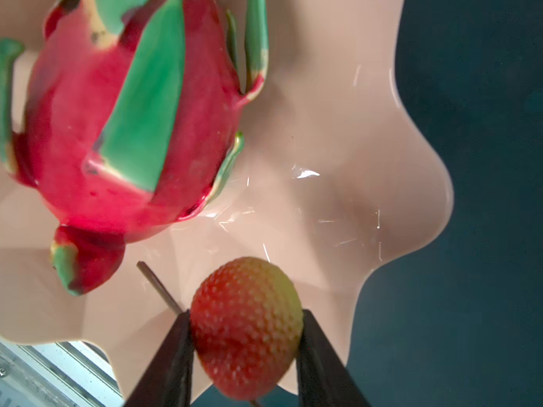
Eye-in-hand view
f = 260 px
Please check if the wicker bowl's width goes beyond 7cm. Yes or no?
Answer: I can't spot any wicker bowl.
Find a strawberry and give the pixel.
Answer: [243, 339]
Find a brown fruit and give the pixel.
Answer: No brown fruit in view, so I can't say.
